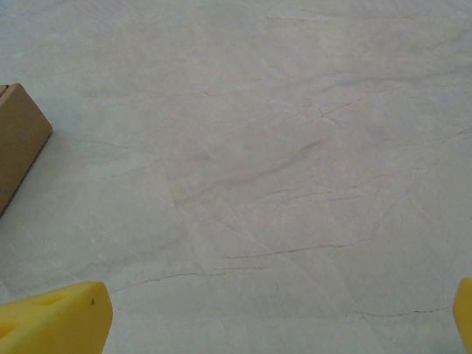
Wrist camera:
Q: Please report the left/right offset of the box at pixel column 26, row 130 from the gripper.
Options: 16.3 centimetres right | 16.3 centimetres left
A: 16.3 centimetres left
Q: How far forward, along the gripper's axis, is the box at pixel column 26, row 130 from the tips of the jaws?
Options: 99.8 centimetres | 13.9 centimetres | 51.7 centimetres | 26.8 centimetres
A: 13.9 centimetres
